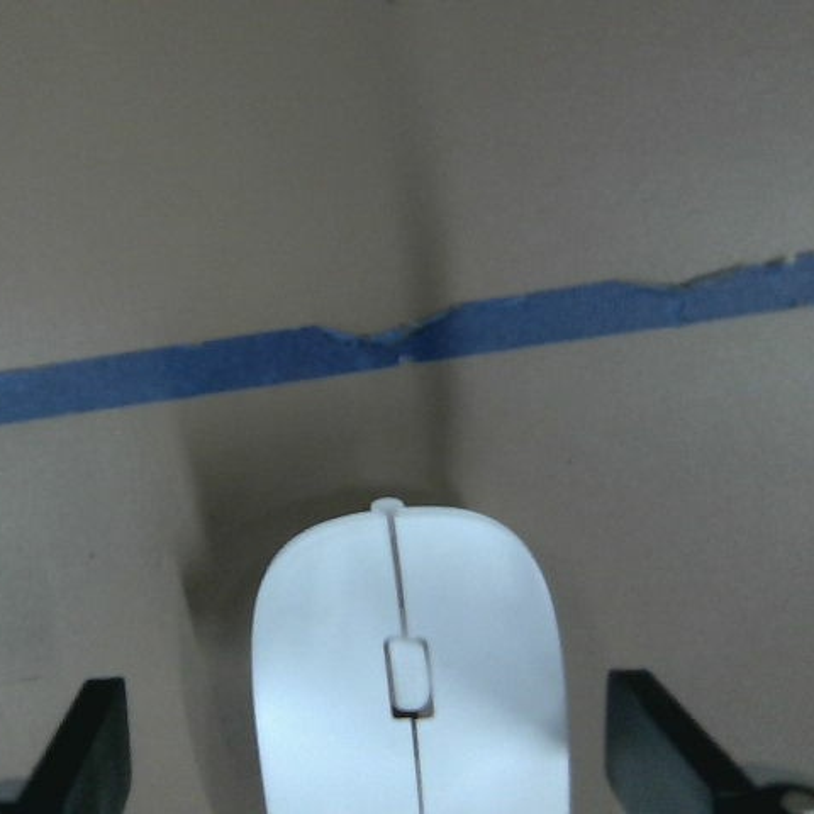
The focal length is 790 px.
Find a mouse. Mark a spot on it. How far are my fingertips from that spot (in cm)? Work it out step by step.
Where the fingertips would meet: pixel (361, 691), depth: about 16.0 cm
Mouse: pixel (407, 662), depth: about 14.0 cm
Forward = object depth - fingertip depth = 14.0 - 16.0 = -2.0 cm
Right of the fingertips: about 0.7 cm
Down from the fingertips: about -1.2 cm
Total distance = sqrt(forward^2 + right^2 + down^2) = sqrt((-2.0)^2 + 0.7^2 + (-1.2)^2) = 2.4 cm
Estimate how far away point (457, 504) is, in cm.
15.3
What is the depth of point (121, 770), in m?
0.140
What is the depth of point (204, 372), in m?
0.144
